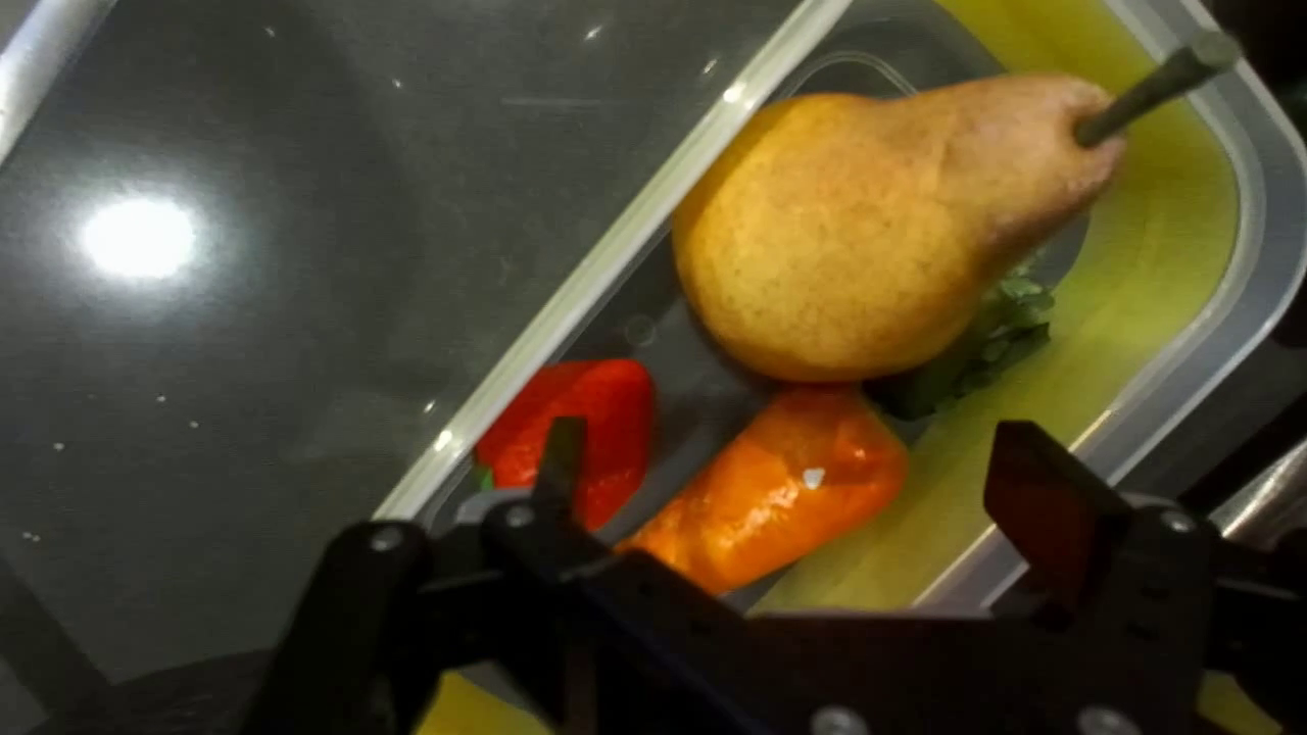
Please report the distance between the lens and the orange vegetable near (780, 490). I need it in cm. Approximately 18.5 centimetres.
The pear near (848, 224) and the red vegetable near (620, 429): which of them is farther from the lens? The red vegetable.
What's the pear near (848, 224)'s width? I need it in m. Approximately 0.054 metres.
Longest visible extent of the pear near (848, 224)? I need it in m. Approximately 0.082 metres.
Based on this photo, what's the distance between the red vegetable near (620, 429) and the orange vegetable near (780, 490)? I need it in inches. Approximately 1.8 inches.
